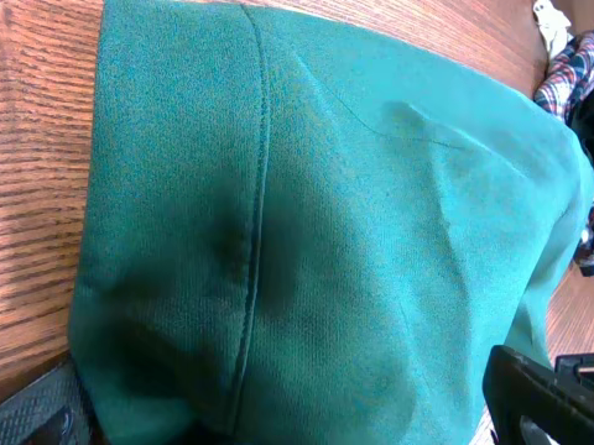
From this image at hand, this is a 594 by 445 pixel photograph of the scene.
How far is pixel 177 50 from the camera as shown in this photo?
0.105 metres

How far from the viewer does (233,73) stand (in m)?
0.106

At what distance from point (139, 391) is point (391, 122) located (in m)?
0.130

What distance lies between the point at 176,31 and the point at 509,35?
407 millimetres

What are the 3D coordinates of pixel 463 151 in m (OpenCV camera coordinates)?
(0.072, -0.031, 0.173)

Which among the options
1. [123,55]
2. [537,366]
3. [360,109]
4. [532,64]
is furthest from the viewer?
[532,64]

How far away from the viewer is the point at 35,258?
0.093 m

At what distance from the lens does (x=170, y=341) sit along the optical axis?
0.315ft

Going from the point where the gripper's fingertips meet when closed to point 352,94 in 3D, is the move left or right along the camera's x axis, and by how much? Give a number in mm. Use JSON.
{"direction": "right", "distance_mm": 23}

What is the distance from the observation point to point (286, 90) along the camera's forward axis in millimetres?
110

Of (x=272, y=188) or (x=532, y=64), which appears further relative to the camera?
(x=532, y=64)

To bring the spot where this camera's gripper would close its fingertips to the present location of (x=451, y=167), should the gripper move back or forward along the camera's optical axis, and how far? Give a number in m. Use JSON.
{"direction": "forward", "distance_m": 0.072}

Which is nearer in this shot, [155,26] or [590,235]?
[155,26]

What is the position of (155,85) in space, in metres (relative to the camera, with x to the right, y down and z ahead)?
(-0.036, -0.035, 0.101)

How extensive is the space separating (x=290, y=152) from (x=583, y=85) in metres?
0.519

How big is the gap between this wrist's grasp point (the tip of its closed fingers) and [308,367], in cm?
0.6

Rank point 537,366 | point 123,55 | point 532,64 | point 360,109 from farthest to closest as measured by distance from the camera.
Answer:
point 532,64 > point 360,109 > point 123,55 > point 537,366

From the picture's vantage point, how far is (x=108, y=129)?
0.325 ft

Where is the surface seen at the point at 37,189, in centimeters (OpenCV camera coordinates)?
(-6.2, -0.8, 9.5)

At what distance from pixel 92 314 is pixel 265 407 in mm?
48

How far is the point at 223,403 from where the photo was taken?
9.8cm

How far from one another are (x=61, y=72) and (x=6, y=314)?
0.060 m

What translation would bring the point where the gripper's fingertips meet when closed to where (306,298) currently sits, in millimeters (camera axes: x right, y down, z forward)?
(4, -15, 5)

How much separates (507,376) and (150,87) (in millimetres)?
108

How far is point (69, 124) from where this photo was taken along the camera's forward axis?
0.331 feet

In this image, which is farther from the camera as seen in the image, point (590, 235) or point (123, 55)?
point (590, 235)

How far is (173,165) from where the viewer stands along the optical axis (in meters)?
0.099
